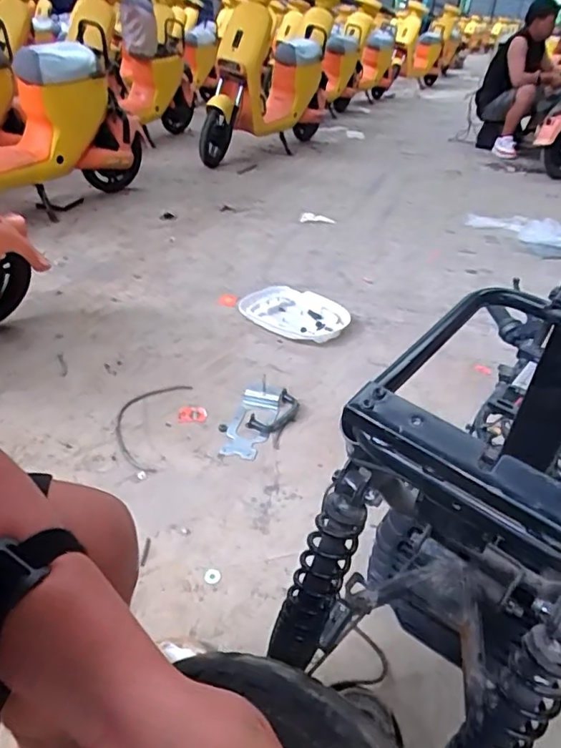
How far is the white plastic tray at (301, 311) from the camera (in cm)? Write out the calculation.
Endpoints: (237, 302), (347, 326)
Real span ≈ 37.5 cm
Apparent span = sqrt((347 - 237)^2 + (326 - 302)^2) = 113 px
Focal length ≈ 540 px
Depth = focal length * real span / apparent span = 540 * 37.5 / 113 = 179.2 cm
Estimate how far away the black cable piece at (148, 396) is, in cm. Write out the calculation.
Endpoints: (177, 385), (138, 472)
Real span ≈ 23.5 cm
Apparent span = sqrt((177 - 138)^2 + (472 - 385)^2) = 95 px
Depth = focal length * real span / apparent span = 540 * 23.5 / 95 = 133.6 cm
